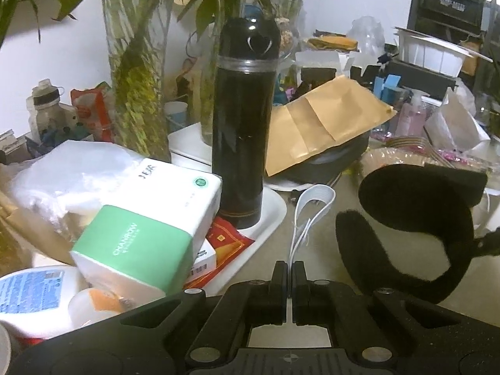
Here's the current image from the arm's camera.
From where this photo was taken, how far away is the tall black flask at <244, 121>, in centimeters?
29.6 centimeters

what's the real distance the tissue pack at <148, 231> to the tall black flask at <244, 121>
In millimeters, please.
151 millimeters

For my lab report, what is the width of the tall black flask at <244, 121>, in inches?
2.5 inches

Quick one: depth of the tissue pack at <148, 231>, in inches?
8.4 inches

